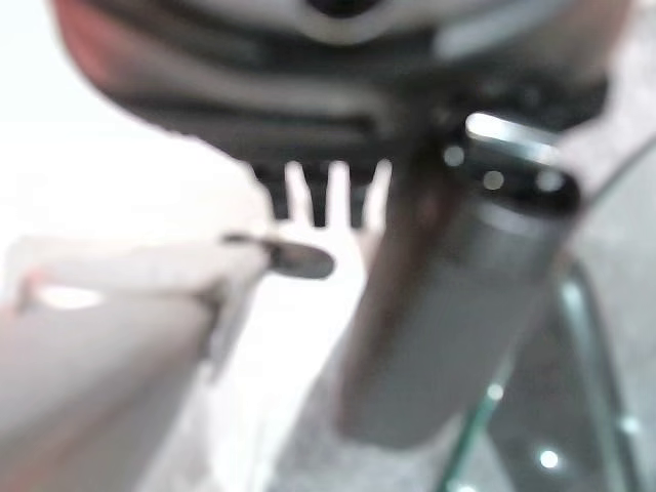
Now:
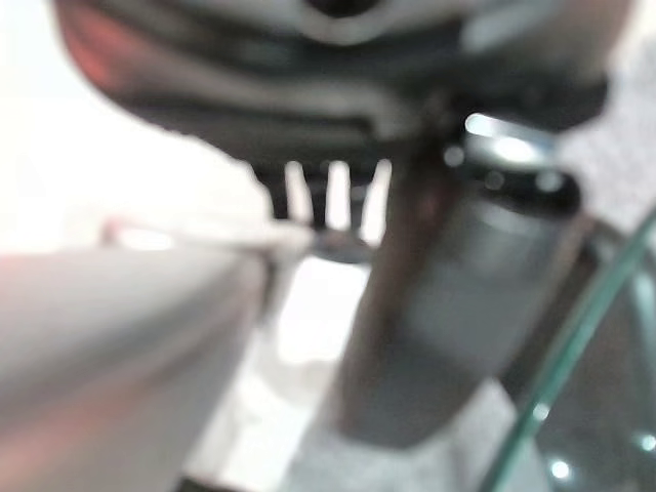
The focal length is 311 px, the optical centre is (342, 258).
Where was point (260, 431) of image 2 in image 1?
[233, 462]
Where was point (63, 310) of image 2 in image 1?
out of view
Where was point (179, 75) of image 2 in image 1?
on the gripper
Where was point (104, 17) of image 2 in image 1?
on the gripper
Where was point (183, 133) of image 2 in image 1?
on the gripper
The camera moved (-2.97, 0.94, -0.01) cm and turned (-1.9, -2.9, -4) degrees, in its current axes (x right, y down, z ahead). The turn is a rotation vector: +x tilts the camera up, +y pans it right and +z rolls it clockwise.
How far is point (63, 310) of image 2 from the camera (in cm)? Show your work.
Match in image 1: out of view, so can't triangulate
Estimated depth ≈ 6.8 cm
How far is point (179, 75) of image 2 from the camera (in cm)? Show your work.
Match in image 1: it moves with the camera, so can't triangulate
Estimated depth ≈ 4.4 cm
